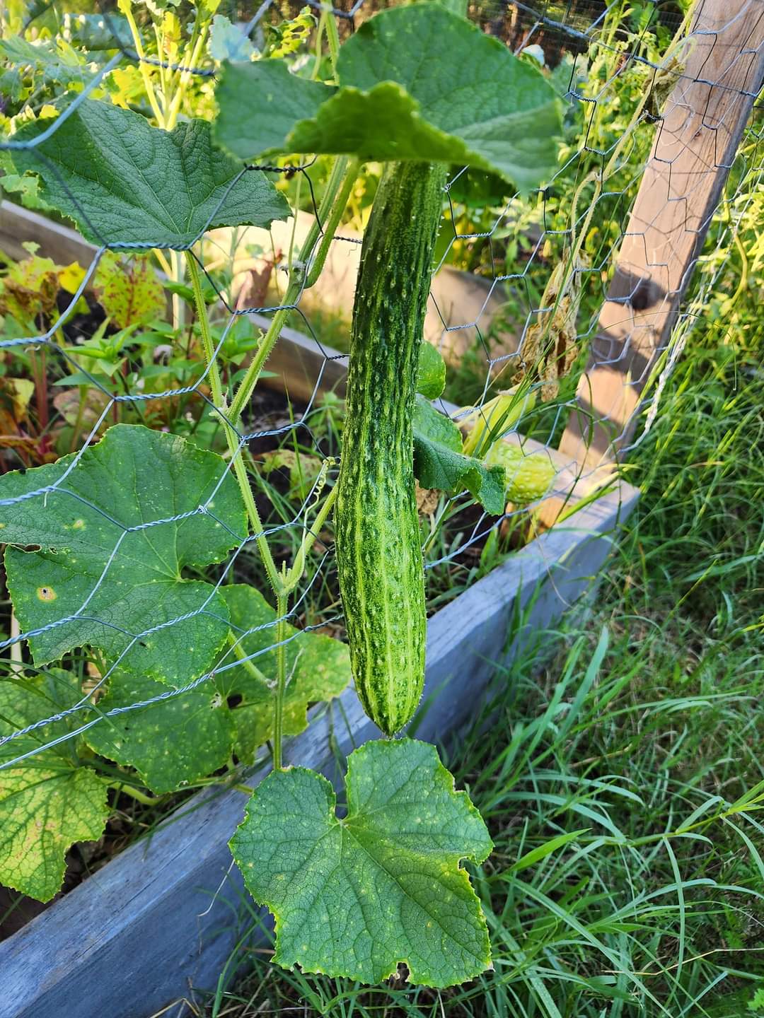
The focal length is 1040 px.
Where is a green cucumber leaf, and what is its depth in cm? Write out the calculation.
Location: (143, 179)
Edges: (15, 150), (288, 210)
Span in pixels = sqrt((288 - 15)^2 + (210 - 150)^2) = 280 px
Physical span ≈ 13.7 cm
Depth = focal length * physical span / span in pixels = 1040 * 13.7 / 280 = 50.9 cm
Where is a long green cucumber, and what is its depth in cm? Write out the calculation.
Location: (388, 448)
Edges: (376, 721), (396, 163)
Span in pixels = sqrt((396 - 376)^2 + (721 - 163)^2) = 558 px
Physical span ≈ 28.8 cm
Depth = focal length * physical span / span in pixels = 1040 * 28.8 / 558 = 53.7 cm
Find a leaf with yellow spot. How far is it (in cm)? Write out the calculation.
Location: (370, 867)
Edges: (254, 794), (488, 943)
Span in pixels = sqrt((488 - 254)^2 + (943 - 794)^2) = 277 px
Physical span ≈ 15.0 cm
Depth = focal length * physical span / span in pixels = 1040 * 15.0 / 277 = 56.3 cm
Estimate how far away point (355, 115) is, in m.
0.371
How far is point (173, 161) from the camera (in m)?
0.520
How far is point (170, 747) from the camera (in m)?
0.608
